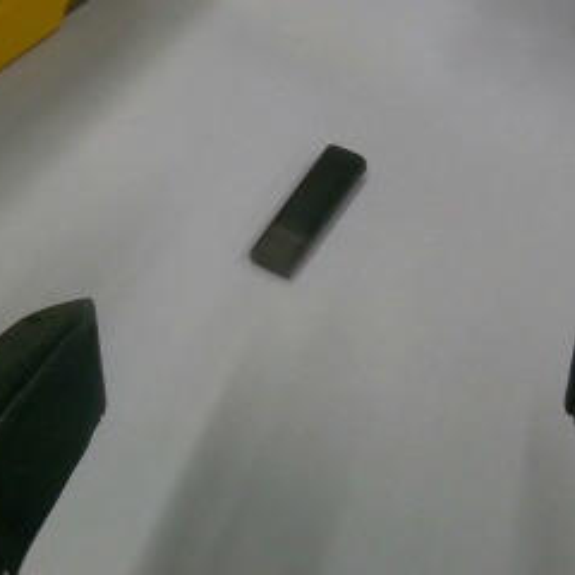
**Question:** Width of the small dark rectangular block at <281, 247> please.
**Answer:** I'd say 1.7 cm.

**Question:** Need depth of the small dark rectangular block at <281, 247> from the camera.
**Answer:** 18.1 cm.

